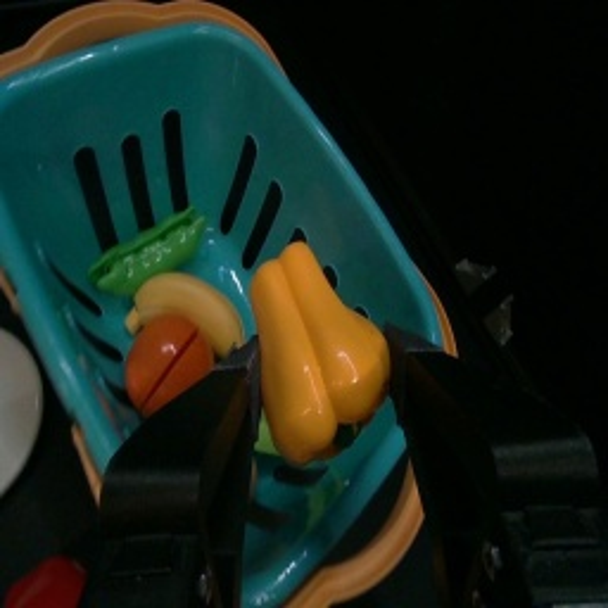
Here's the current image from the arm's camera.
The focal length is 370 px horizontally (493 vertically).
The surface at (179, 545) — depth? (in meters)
about 0.069m
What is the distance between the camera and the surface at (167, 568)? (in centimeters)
about 6.6cm
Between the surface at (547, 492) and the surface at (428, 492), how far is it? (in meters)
about 0.041m
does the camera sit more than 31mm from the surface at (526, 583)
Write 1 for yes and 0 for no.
1
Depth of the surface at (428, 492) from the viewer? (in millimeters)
about 108mm
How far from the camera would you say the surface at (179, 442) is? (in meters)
about 0.078m
